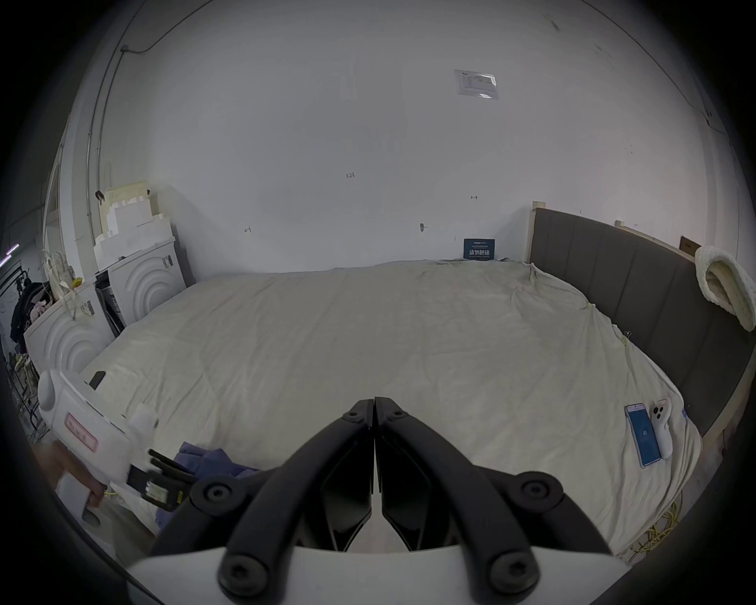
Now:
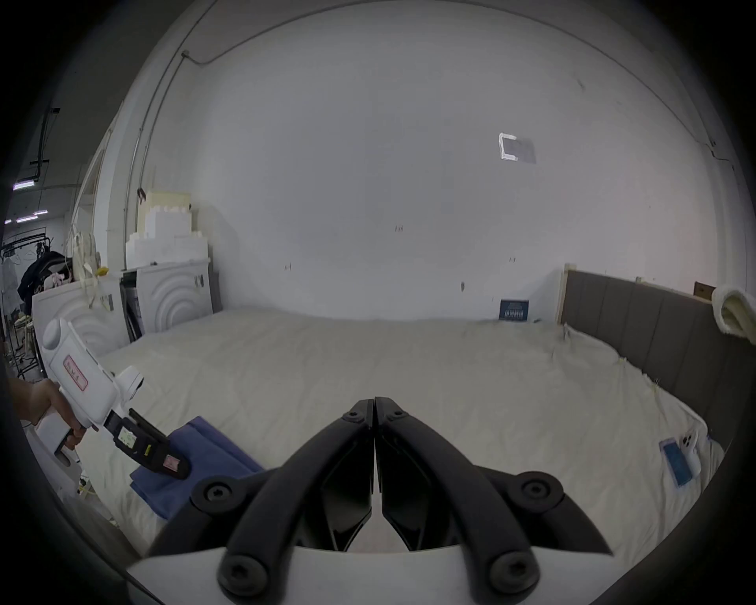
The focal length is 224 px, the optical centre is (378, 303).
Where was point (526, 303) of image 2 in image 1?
[491, 241]
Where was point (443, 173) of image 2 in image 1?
[393, 113]
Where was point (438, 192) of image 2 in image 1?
[389, 134]
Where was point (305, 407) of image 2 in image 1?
[256, 364]
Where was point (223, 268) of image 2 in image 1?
[189, 243]
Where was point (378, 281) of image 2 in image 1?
[335, 230]
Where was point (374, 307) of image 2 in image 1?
[335, 256]
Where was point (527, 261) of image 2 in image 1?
[491, 198]
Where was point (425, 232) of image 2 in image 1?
[378, 175]
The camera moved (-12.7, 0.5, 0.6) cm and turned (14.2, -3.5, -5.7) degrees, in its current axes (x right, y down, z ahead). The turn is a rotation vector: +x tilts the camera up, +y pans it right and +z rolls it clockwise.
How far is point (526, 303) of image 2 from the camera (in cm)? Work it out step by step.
Match in image 1: (491, 241)
Lens distortion: too large to triangulate
Estimated depth ≈ 107.1 cm
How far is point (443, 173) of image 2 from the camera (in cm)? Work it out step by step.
Match in image 1: (393, 113)
Lens distortion: too large to triangulate
Estimated depth ≈ 100.2 cm
